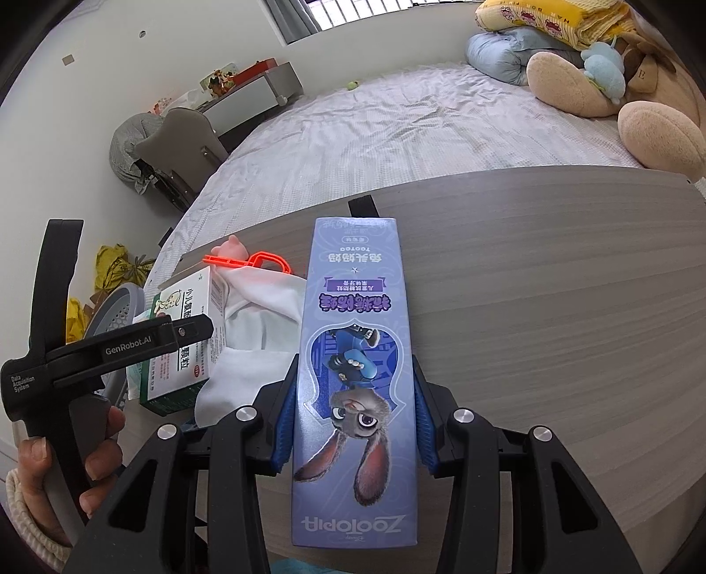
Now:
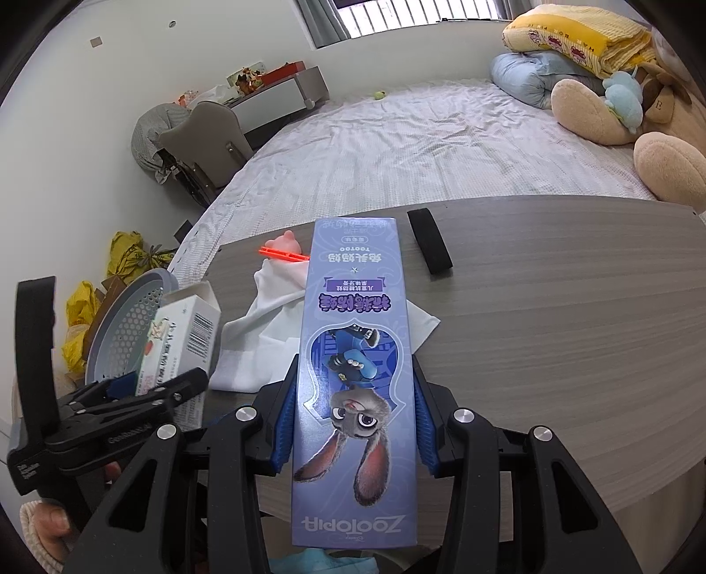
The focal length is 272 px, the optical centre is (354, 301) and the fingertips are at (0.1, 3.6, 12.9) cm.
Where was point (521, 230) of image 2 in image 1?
[493, 209]
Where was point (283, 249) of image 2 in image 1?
[226, 255]
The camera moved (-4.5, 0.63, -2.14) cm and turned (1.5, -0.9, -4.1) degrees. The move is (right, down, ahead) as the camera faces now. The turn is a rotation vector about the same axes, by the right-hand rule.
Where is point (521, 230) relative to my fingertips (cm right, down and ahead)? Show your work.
Match in image 1: (493, 209)
Lens distortion: too large to triangulate
Estimated depth: about 22.0 cm
Right of the camera: about 16.1 cm
Down from the camera: about -6.9 cm
Offset = (right, down, depth) - fingertips = (16.1, -6.9, 22.0) - (0.1, 3.6, 12.9) = (16.0, -10.5, 9.1) cm
Would the fingertips close on that exact spot? no
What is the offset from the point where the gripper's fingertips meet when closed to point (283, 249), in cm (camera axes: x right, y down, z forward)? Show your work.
Match in image 1: (226, 255)
Lens distortion: too large to triangulate
Estimated depth: about 27.3 cm
Right of the camera: about -7.4 cm
Down from the camera: about -5.4 cm
Offset = (right, down, depth) - fingertips = (-7.4, -5.4, 27.3) - (0.1, 3.6, 12.9) = (-7.5, -9.0, 14.4) cm
Would the fingertips close on that exact spot? no
